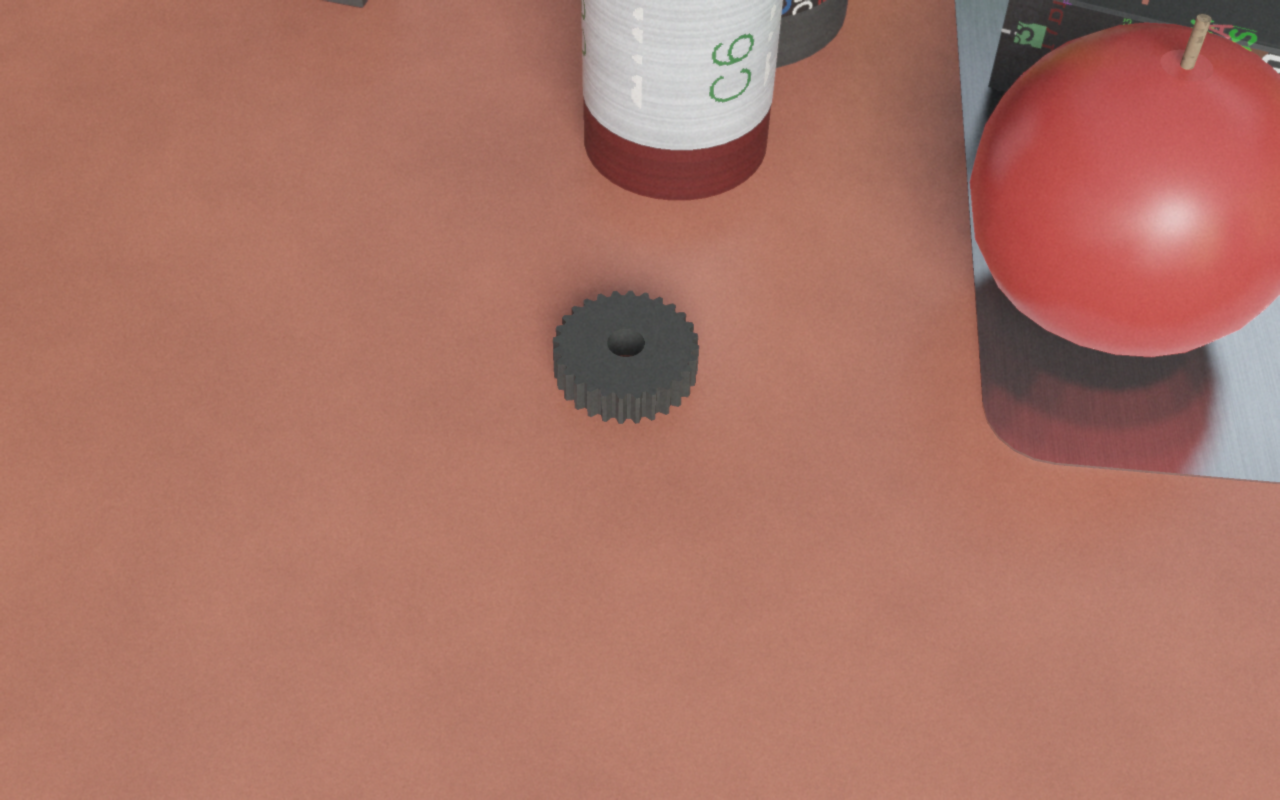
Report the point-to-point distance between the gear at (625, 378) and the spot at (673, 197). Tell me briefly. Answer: Straight line: 0.062m.
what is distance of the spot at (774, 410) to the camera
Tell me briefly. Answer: Its depth is about 0.293m.
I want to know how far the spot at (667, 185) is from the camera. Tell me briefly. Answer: Estimated at 0.329m.
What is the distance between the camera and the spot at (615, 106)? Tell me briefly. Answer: I'd estimate 0.318m.
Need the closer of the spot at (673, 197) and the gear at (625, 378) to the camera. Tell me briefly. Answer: It's the gear at (625, 378).
